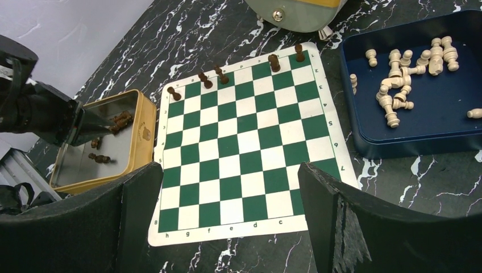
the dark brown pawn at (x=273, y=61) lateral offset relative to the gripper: Right: 3 in
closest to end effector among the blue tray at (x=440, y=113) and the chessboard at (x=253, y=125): The chessboard
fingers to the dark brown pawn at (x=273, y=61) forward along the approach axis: 12 in
